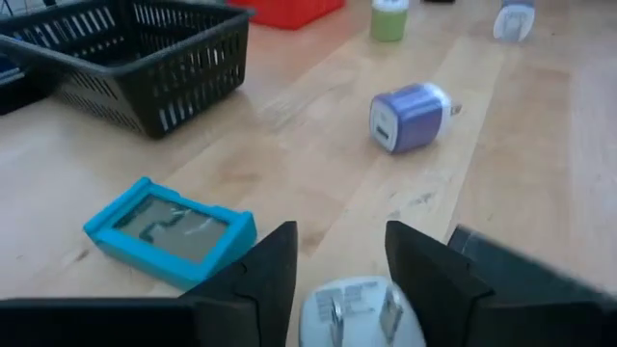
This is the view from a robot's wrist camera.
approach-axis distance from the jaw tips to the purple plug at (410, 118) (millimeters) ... 68
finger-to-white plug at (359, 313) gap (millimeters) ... 37
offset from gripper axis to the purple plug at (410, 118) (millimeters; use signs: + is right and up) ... (42, 28)
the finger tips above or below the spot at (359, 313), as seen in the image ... above
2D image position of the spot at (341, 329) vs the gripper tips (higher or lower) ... lower
